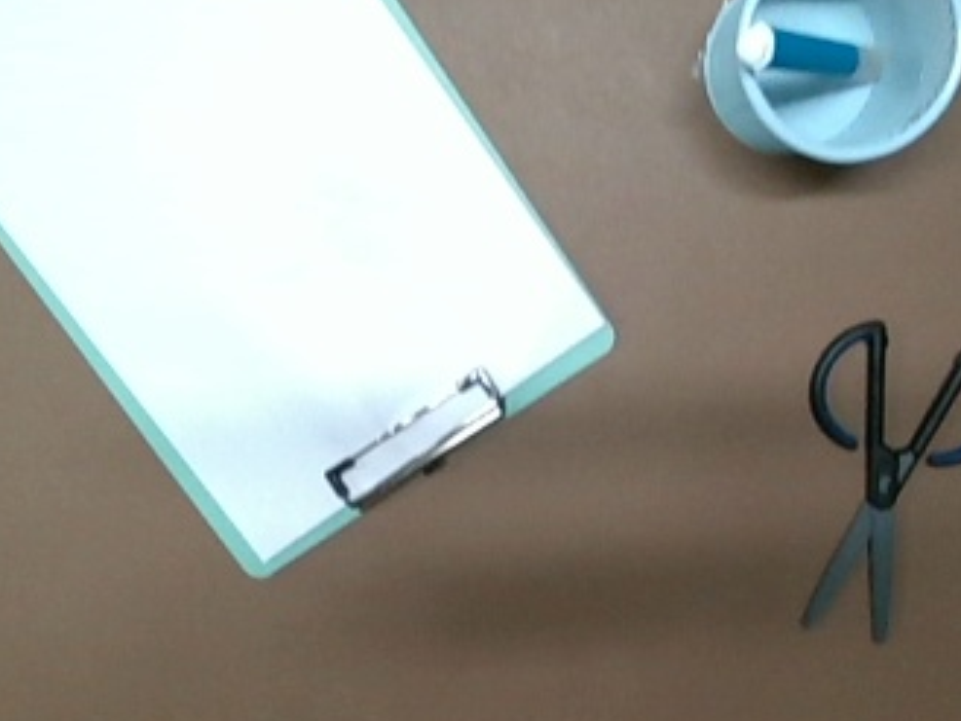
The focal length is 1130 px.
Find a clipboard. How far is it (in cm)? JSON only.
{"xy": [182, 97], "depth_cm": 52.8}
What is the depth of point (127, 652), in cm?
58.4
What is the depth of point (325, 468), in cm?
56.3
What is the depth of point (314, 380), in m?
0.554
